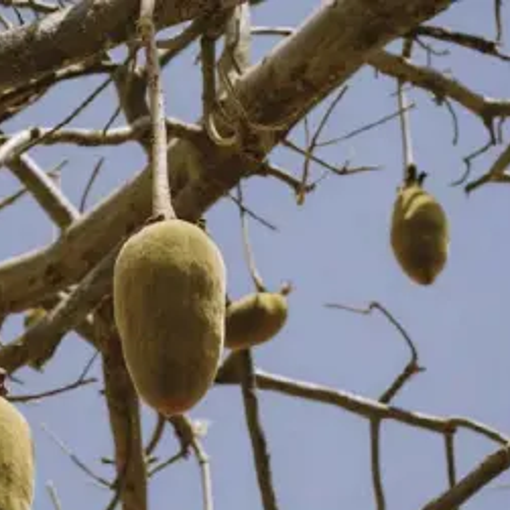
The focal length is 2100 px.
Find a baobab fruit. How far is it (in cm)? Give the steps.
Position in the image: (171, 313)
Edges: (167, 220), (171, 415)
Size in the image = sqrt((171 - 167)**2 + (415 - 220)**2) = 195 px
True size ~ 15.9 cm
Distance = focal length * true size / size in the image = 2100 * 15.9 / 195 = 171.2 cm
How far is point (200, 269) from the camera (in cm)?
172.7
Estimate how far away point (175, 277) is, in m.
1.71
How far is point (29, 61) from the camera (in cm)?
215.6
